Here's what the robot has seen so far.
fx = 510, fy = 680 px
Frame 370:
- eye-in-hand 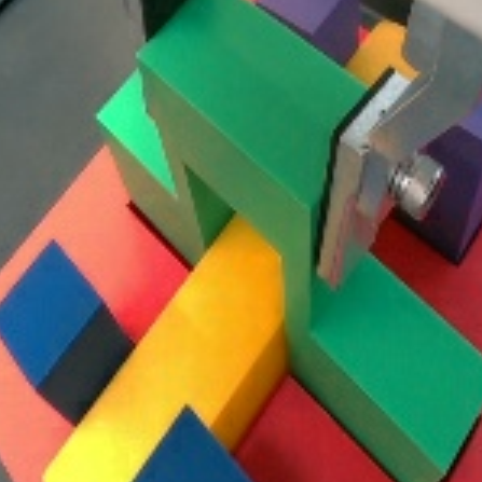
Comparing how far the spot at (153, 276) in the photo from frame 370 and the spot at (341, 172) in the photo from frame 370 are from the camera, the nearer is the spot at (341, 172) in the photo from frame 370.
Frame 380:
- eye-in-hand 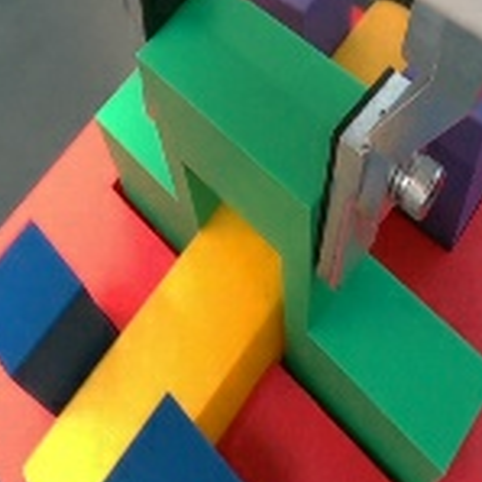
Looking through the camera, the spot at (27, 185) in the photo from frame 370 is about 33.4 centimeters away.
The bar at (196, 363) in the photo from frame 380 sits 16.7 centimeters from the camera.
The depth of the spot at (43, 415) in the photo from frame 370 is 20.8 centimeters.
